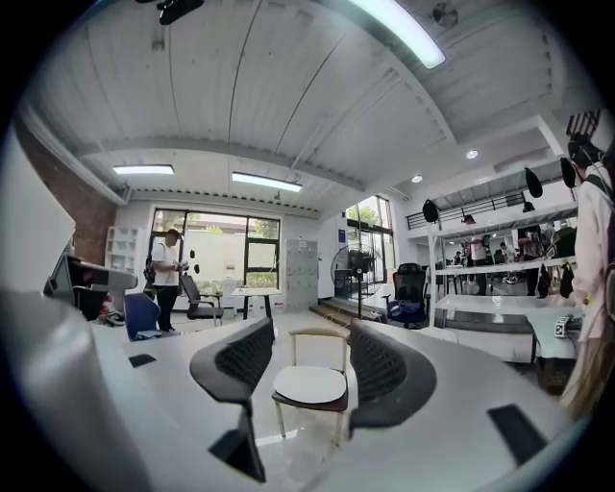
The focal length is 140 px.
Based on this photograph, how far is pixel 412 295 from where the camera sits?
202.2cm

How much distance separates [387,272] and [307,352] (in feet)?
21.037

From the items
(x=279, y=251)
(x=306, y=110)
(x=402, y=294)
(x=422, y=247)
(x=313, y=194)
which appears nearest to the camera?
(x=306, y=110)

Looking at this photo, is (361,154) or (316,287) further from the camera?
(316,287)

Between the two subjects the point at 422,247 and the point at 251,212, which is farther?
the point at 422,247

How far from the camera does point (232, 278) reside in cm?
329.8

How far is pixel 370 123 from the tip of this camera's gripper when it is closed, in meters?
2.429

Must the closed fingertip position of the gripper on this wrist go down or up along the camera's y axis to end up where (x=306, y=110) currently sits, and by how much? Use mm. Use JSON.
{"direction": "up", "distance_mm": 1742}

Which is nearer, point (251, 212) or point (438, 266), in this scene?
point (438, 266)

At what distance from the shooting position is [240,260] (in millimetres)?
3918

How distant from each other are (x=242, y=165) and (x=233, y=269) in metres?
2.397

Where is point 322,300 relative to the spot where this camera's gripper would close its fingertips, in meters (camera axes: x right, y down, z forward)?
(0.316, 1.574, 4.080)

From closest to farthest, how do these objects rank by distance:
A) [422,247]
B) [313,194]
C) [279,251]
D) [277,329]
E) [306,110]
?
1. [306,110]
2. [277,329]
3. [313,194]
4. [279,251]
5. [422,247]

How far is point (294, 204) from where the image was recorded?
427.1 centimetres

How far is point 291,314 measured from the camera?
346.5 cm

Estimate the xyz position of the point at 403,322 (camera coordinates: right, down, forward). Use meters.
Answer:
(1.221, 1.030, 1.639)

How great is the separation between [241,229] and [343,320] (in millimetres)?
3596

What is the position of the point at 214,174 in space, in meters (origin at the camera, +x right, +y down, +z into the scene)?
(-1.998, -1.468, 2.496)

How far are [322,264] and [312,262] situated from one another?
423 millimetres

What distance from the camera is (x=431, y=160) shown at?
1917 millimetres

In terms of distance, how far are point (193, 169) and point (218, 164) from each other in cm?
59.8

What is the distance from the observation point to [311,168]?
2508mm

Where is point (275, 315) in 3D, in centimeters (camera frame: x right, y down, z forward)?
(-91.0, 173.5, 335.7)

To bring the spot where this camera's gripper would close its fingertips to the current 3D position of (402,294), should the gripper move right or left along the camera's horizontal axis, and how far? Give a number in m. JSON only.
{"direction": "right", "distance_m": 1.509}

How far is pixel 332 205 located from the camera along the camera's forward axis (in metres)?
4.235

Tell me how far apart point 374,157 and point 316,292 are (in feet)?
11.794

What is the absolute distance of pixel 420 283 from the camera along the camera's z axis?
2.000 meters
